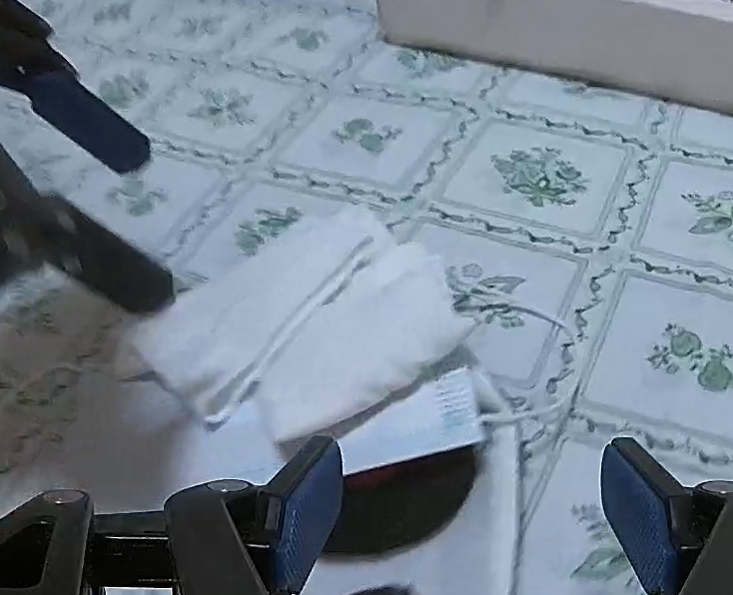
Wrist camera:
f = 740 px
<question>how far apart point (77, 481) and point (276, 361)
A: 10.8 cm
B: 21.7 cm</question>
<answer>A: 10.8 cm</answer>
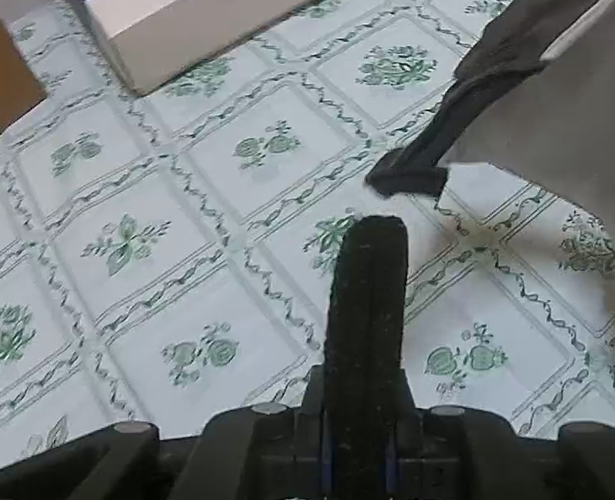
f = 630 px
<question>how far apart point (170, 357) and point (328, 403)
A: 4.9 cm
B: 10.3 cm
C: 21.9 cm</question>
<answer>C: 21.9 cm</answer>
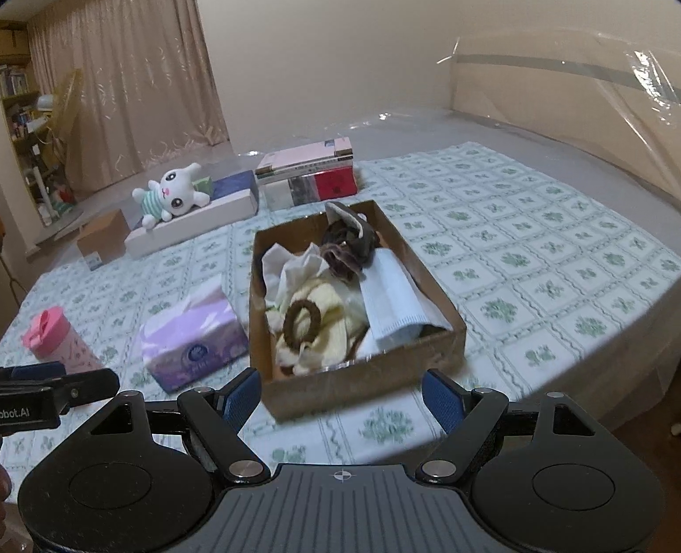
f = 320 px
<question>how far apart point (386, 108) and point (433, 58)
A: 41.2 cm
B: 73.6 cm</question>
<answer>A: 41.2 cm</answer>
